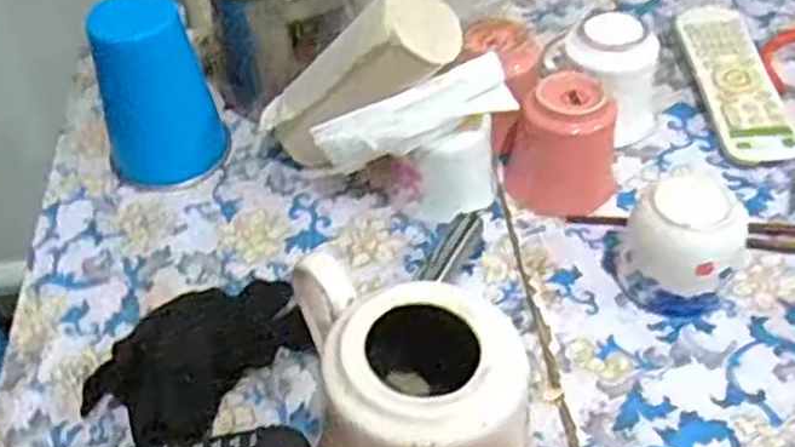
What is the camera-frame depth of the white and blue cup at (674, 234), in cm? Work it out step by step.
Edge pixels: (682, 170), (682, 315)
Real size across the view ≈ 7.7 cm
Size in the image = 315 − 170 = 145 px
Focal length ≈ 840 px
Distance from the camera = focal length × real size / size in the image = 840 × 7.7 / 145 = 44.6 cm
